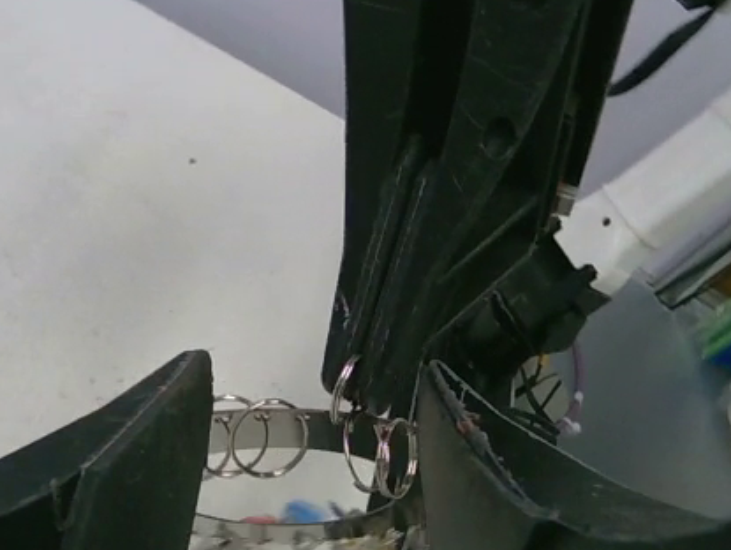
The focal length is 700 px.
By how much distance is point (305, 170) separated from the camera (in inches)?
27.32

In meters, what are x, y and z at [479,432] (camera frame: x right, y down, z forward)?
(0.016, 0.023, 0.100)

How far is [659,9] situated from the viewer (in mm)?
707

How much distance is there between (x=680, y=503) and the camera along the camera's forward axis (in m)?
0.64

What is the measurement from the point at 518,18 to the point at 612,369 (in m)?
0.63

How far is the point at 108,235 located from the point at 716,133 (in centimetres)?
45.2

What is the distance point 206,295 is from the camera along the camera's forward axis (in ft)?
1.75

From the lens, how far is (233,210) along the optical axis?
0.61 m

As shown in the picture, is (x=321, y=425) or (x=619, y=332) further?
(x=619, y=332)

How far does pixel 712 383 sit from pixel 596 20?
0.73m

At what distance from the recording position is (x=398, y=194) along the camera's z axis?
176 mm

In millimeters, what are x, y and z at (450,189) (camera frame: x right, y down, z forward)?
(20, -21, 170)

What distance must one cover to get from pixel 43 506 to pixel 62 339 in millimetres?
421

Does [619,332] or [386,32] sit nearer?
[386,32]

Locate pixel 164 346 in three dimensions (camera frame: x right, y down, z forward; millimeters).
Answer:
(-143, 51, 488)

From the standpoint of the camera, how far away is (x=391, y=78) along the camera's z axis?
0.561ft

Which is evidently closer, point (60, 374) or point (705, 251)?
point (60, 374)

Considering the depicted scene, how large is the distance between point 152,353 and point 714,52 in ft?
2.07

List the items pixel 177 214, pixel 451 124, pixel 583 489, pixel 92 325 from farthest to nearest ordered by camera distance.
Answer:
pixel 177 214 → pixel 92 325 → pixel 451 124 → pixel 583 489

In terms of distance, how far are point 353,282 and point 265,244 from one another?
424 mm

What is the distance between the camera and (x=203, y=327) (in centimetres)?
51.4

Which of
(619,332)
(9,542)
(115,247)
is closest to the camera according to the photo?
(9,542)

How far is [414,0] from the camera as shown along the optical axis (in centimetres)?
16.0
